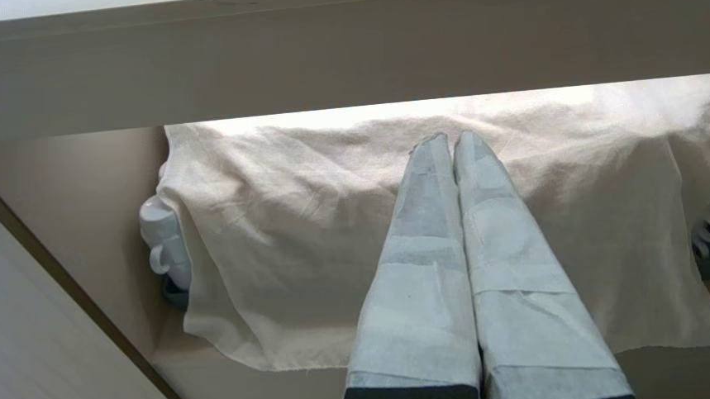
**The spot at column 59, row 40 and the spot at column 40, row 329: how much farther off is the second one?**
~10.9 inches

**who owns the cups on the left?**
i can't tell who owns them from a photo.

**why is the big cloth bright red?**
it's not red, it's a pale beige or cream color.

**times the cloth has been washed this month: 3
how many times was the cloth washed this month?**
3 times

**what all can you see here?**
a draped cloth, white cups, a shelf, two gripper fingers

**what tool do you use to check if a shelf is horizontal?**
a spirit level

